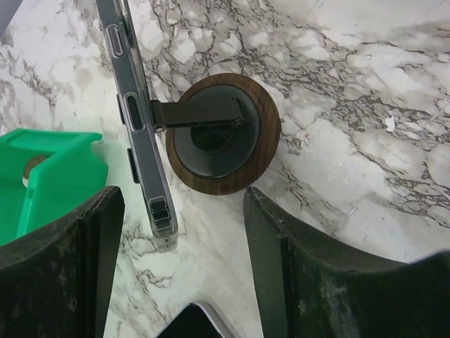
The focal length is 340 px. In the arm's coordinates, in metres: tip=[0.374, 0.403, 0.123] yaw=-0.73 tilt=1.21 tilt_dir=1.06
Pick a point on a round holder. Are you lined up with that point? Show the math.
Round holder: pixel (218, 160)
Spot straight below the gripper: (181, 195)
Gap right in the image ≈ -0.026 m (measured parallel to the ground, though from here the point appears right of the landing spot)
Gap up in the image ≈ 0.040 m
Image right, in the arm's axes = (cos(yaw), sin(yaw)) = (cos(-0.73), sin(-0.73)) = (0.745, -0.667)
Image up, in the arm's axes = (-sin(yaw), cos(yaw)) = (0.667, 0.745)
Move = gap right · image right + gap up · image up = -0.026 · (0.745, -0.667) + 0.040 · (0.667, 0.745) = (0.007, 0.047) m
Goal = tip + move = (0.374, 0.403) + (0.007, 0.047) = (0.381, 0.450) m
Length of the move = √(0.007² + 0.047²) = 0.048 m
Lined up (within 0.02 m)? 0.048 ≥ 0.02, so no
